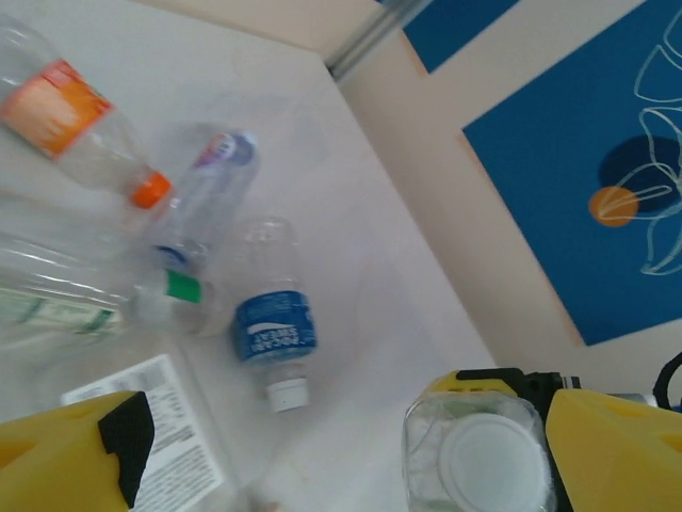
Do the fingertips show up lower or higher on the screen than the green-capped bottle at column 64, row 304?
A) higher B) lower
B
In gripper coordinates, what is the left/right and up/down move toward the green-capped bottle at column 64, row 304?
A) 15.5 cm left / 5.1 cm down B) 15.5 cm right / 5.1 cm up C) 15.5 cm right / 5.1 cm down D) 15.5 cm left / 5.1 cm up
A
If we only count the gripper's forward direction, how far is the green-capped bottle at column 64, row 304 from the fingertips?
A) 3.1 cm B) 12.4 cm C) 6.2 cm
B
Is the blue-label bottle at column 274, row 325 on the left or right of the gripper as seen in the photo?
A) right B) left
B
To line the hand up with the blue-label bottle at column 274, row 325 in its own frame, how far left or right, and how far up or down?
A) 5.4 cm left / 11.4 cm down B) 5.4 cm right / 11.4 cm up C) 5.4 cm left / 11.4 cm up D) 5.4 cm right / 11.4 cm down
A
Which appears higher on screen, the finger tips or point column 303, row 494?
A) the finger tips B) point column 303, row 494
A
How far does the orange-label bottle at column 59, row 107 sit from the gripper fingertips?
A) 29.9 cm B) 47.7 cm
A
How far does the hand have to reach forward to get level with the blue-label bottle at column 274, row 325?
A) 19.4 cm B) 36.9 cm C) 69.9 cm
A
